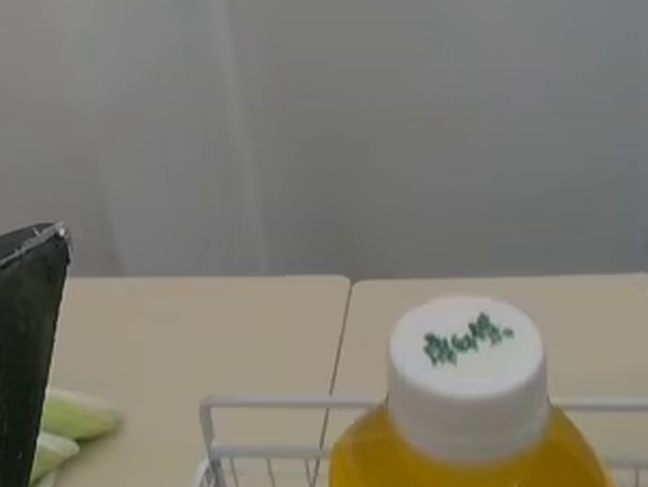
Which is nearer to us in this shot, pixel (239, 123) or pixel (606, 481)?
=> pixel (606, 481)
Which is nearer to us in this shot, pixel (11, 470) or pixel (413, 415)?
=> pixel (11, 470)
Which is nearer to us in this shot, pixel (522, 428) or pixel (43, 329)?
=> pixel (43, 329)
